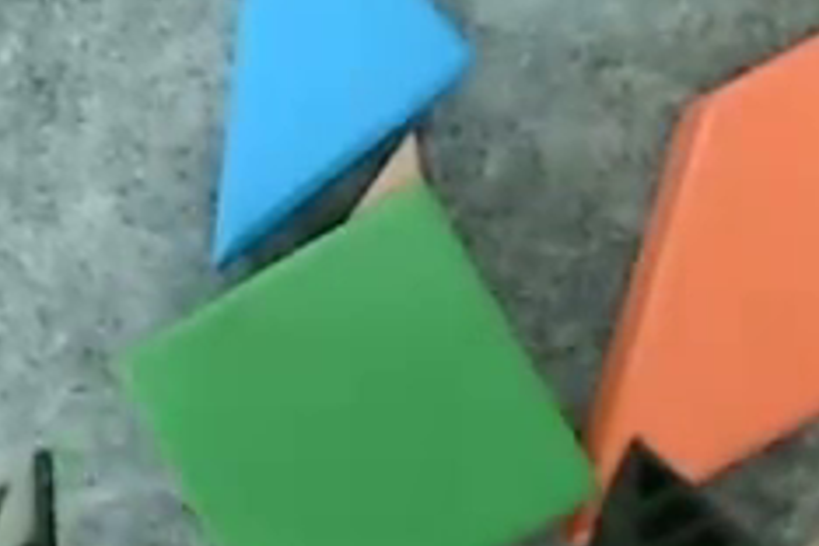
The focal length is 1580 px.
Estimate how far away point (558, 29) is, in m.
0.156
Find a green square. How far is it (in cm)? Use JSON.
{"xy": [351, 414], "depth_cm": 14.0}
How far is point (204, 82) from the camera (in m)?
0.153
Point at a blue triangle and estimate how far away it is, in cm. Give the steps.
Pixel: (316, 47)
Endpoints: (235, 37), (468, 63)
Size in pixels = √((468 − 235)² + (63 − 37)²) = 234 px
Physical size ≈ 2.2 cm
Depth = focal length × physical size ÷ size in pixels = 1580 × 2.2 ÷ 234 = 14.9 cm
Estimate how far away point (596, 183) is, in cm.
15.6
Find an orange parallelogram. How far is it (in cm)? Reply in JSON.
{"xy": [796, 239], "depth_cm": 14.9}
